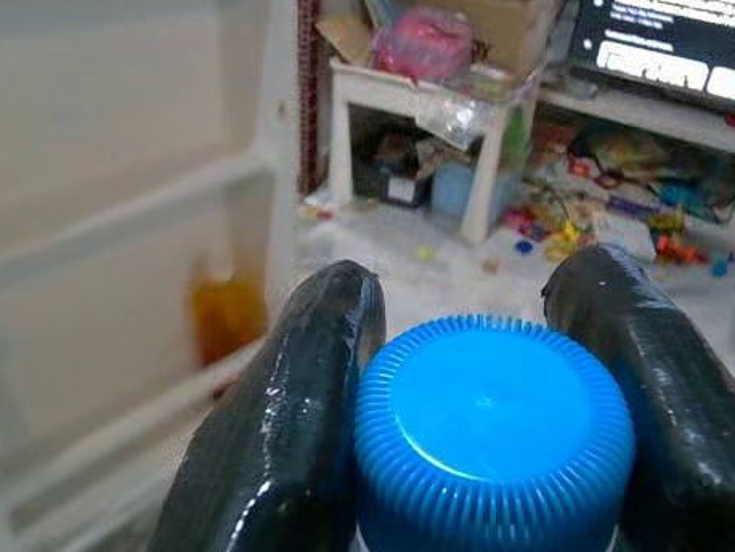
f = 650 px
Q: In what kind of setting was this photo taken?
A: It was taken in a cluttered indoor room with many small items scattered across the floor.
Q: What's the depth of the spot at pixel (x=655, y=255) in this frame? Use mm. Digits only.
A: 1724
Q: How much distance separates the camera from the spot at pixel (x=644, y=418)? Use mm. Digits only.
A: 63
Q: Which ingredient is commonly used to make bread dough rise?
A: Yeast
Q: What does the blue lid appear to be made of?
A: Plastic
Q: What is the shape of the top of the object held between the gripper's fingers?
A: Its top is round and mostly flat.
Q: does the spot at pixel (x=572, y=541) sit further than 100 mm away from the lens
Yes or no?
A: no
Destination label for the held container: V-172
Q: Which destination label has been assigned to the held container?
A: V-172
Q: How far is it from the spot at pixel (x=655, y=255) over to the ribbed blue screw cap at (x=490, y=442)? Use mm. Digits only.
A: 1834
